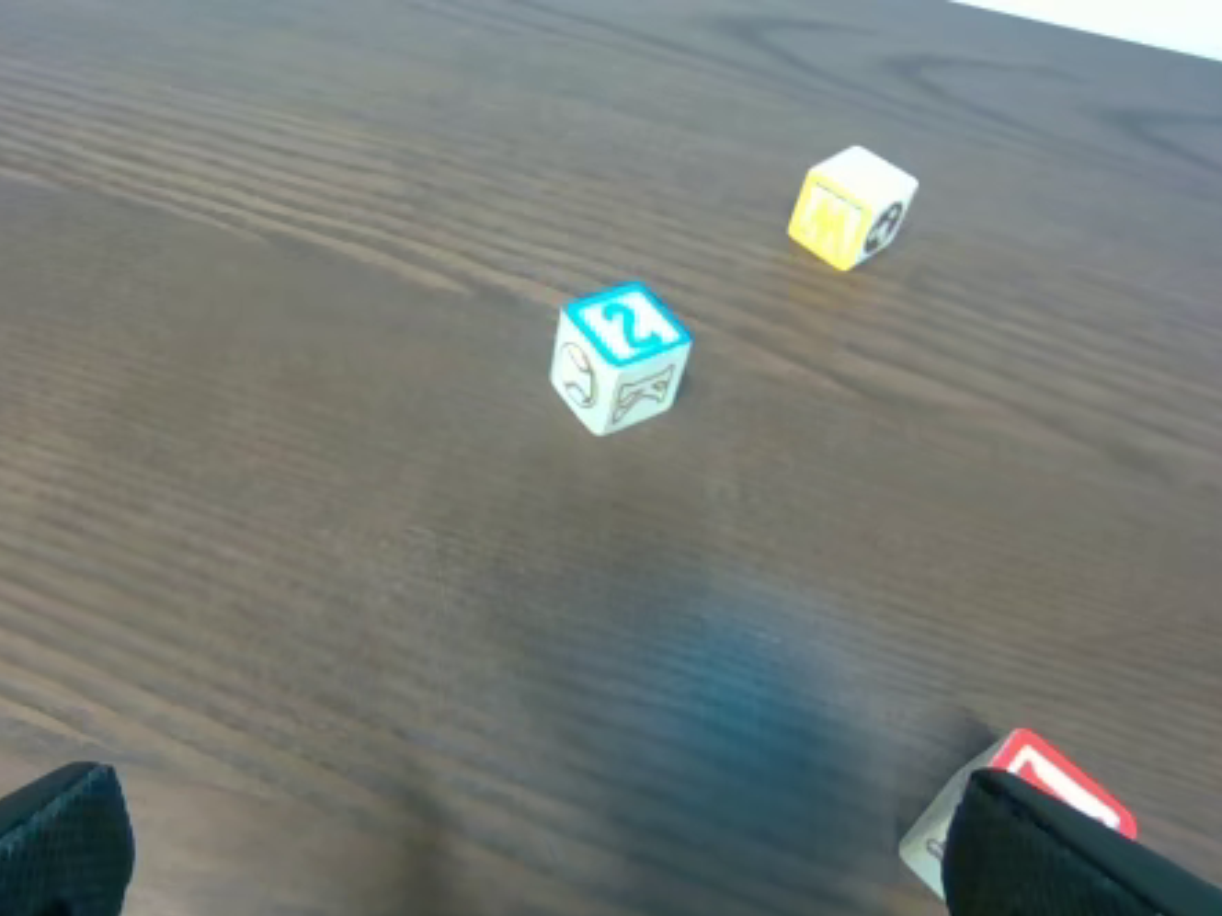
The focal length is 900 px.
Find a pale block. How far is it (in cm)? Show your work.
Position in the image: (619, 360)
Opposite edges: (553, 383), (684, 330)
Size in pixels = sqrt((684 - 553)**2 + (383 - 330)**2) = 141 px
Actual size ~ 4.3 cm
Distance = focal length * actual size / size in pixels = 900 * 4.3 / 141 = 27.4 cm
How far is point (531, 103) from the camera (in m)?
0.392
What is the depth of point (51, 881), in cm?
8.2
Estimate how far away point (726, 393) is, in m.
0.296
